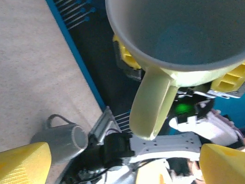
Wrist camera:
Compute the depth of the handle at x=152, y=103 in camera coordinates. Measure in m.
0.086 m
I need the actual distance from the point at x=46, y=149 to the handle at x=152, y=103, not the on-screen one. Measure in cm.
5.7 cm
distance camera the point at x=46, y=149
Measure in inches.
3.6 in
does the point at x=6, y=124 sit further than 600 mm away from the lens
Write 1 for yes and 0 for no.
0
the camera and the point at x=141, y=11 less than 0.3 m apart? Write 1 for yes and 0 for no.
1
